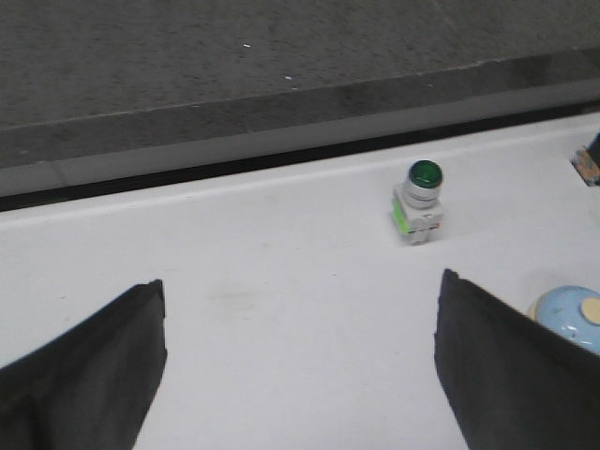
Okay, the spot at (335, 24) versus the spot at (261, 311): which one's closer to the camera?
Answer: spot at (261, 311)
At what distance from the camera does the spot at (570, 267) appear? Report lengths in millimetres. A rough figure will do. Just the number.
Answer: 390
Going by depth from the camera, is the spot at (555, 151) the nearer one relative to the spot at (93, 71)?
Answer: no
